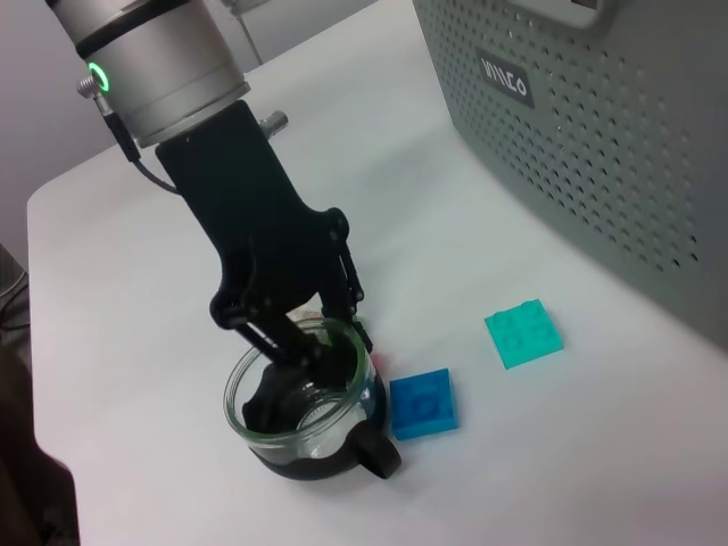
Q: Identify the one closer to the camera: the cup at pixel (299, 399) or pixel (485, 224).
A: That would be the cup at pixel (299, 399).
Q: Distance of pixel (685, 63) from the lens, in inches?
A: The depth is 9.1 inches.
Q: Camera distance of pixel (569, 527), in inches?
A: I'd estimate 11.5 inches.
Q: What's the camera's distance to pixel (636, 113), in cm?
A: Somewhere near 27.2 centimeters.
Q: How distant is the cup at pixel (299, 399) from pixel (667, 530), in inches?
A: It comes to 7.0 inches.
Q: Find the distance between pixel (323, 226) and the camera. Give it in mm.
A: Somewhere near 339 millimeters.
